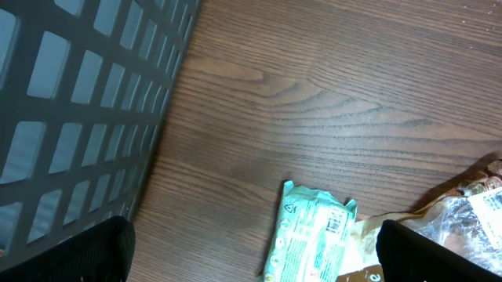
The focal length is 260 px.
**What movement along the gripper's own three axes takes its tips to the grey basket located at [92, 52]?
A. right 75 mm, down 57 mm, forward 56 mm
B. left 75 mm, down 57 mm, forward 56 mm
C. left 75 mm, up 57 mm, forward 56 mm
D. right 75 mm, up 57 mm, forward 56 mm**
C.

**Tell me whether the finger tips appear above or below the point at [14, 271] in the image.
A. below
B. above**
B.

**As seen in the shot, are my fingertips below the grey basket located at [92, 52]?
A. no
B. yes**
B.

